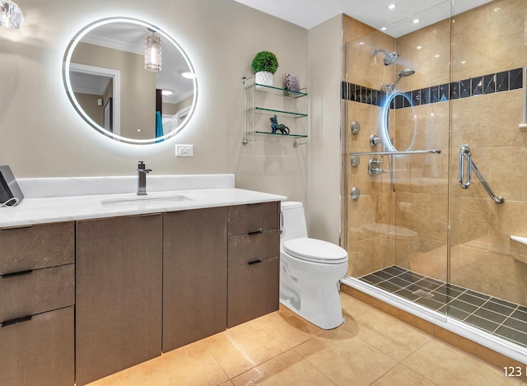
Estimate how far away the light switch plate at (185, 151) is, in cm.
201.8
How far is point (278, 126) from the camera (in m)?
2.389
